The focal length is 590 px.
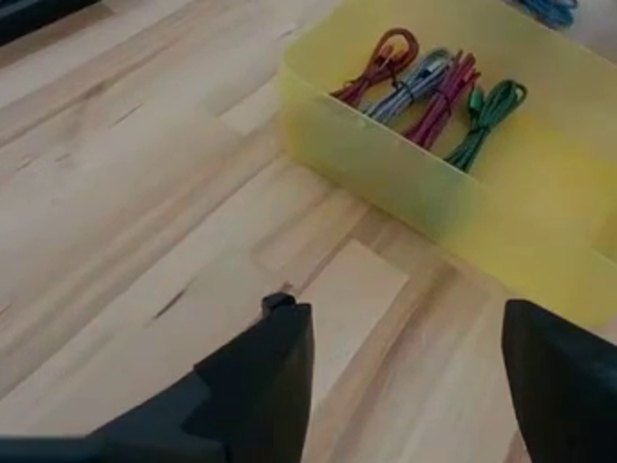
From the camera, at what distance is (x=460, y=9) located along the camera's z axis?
42.6cm

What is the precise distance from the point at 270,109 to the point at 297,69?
0.167 feet

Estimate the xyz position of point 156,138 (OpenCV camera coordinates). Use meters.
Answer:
(-0.093, -0.058, 0.375)

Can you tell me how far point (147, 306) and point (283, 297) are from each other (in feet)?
0.232

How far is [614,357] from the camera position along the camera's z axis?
0.077m

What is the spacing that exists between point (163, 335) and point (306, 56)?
0.193 m

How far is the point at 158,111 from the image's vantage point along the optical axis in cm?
38.8

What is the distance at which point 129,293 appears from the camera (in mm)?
312

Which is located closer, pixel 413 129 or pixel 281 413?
pixel 281 413

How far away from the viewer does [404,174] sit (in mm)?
339

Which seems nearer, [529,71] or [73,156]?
[73,156]

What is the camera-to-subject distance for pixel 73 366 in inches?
11.28

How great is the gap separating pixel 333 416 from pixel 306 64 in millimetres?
219

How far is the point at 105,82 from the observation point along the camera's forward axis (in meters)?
0.394

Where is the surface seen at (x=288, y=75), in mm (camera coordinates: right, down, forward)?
(-11, -89, 336)

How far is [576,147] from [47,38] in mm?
393

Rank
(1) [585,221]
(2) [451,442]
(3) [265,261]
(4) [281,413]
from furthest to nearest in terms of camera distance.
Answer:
1. (1) [585,221]
2. (3) [265,261]
3. (2) [451,442]
4. (4) [281,413]

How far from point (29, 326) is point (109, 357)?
0.133 feet

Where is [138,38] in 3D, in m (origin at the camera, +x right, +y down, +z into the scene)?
(-0.119, -0.136, 0.424)

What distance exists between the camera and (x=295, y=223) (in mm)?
358

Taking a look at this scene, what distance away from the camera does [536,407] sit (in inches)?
3.46

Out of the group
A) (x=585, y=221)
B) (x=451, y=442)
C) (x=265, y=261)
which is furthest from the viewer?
(x=585, y=221)

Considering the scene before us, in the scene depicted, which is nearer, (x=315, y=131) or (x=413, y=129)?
(x=315, y=131)
